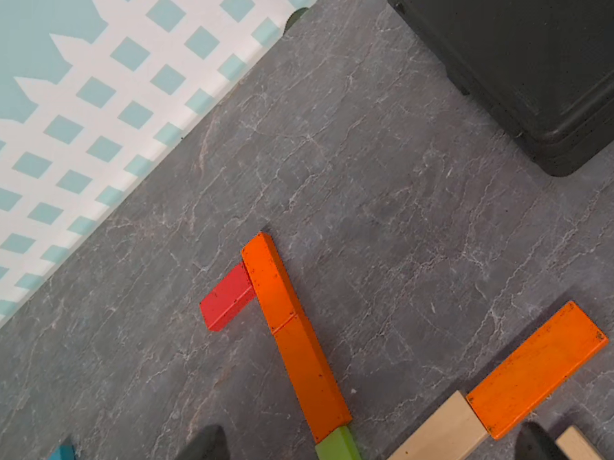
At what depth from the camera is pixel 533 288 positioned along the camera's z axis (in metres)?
0.30

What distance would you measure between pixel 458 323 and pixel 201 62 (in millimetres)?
441

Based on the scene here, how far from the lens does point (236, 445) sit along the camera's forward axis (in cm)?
41.6

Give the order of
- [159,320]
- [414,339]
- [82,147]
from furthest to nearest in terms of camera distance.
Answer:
[82,147], [159,320], [414,339]

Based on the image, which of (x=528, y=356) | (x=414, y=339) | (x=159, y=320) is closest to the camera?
(x=528, y=356)

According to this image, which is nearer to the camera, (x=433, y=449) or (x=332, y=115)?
(x=433, y=449)

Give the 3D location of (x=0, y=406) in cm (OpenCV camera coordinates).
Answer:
(-37.9, 20.6, 66.2)

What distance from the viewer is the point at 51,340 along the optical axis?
63.7cm

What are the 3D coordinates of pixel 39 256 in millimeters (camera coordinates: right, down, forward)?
(-369, 32, 718)

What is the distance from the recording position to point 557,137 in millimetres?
256

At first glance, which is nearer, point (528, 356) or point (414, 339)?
point (528, 356)

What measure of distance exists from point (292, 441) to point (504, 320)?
0.19 m

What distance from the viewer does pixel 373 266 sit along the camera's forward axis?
1.242ft

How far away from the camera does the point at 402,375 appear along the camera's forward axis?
0.34 meters

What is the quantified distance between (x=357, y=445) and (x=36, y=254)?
561 mm

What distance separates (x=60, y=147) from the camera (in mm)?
610

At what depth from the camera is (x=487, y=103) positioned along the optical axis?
299 mm

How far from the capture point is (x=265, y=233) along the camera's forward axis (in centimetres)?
45.5

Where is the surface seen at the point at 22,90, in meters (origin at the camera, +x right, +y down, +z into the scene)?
(-0.302, -0.143, 0.542)

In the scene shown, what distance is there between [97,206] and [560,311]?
0.62m

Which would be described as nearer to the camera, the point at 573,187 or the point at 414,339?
the point at 573,187

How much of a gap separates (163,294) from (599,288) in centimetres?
42.5
